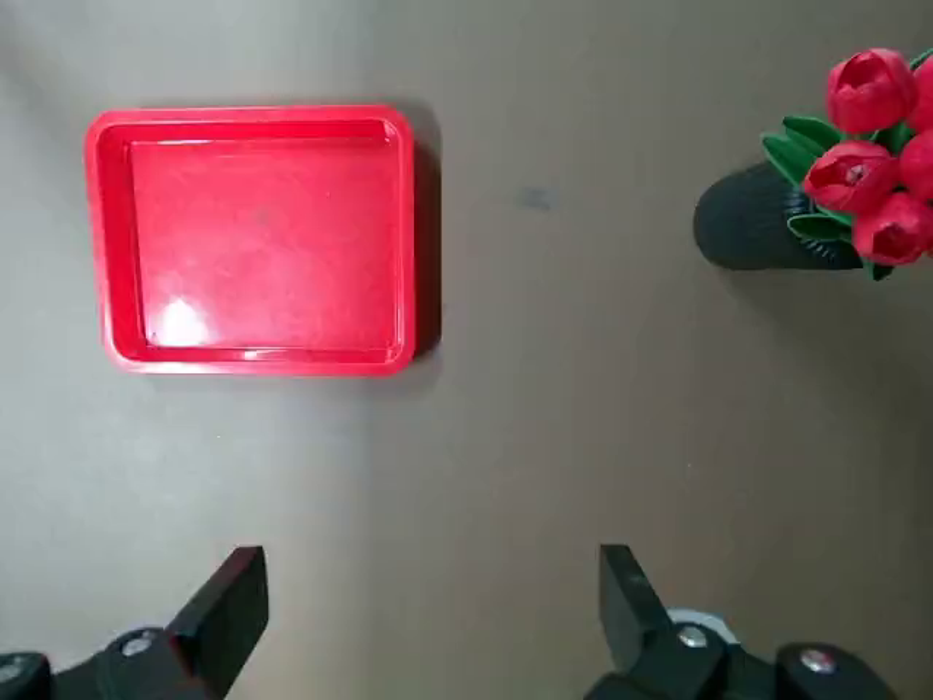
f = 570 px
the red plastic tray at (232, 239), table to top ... 0.031 m
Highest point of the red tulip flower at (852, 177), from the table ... 0.309 m
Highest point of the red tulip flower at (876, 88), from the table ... 0.314 m
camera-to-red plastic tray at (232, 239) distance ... 0.591 m
